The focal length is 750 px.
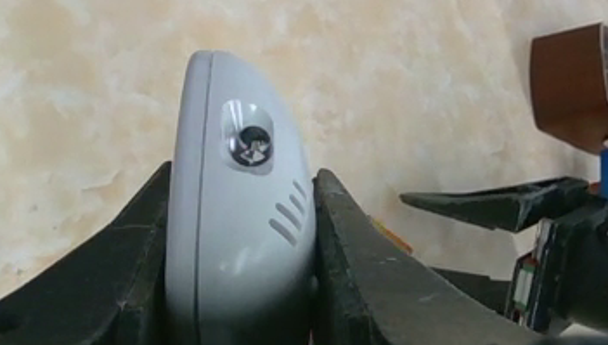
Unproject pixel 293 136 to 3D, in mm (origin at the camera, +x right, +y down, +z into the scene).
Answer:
(-2, -5, 109)

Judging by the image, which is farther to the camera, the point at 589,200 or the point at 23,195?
the point at 589,200

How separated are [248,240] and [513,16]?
644 mm

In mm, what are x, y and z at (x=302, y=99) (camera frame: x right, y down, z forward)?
(-2, -50, 511)

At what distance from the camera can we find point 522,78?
67.6cm

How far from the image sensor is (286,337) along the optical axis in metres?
0.10

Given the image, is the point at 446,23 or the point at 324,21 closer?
the point at 324,21

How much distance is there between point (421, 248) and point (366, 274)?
46.5 centimetres

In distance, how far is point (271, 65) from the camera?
0.50 m

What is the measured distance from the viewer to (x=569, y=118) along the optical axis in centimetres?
65.8

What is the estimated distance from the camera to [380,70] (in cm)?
56.5

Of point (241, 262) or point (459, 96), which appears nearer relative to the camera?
point (241, 262)

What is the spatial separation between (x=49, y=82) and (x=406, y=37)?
298 millimetres

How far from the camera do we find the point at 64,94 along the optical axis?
40.5cm

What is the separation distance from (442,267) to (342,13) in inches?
7.86

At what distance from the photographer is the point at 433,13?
620mm

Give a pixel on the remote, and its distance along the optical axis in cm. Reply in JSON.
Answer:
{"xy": [245, 129], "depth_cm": 10.5}

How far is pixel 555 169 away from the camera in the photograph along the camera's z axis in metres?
0.67
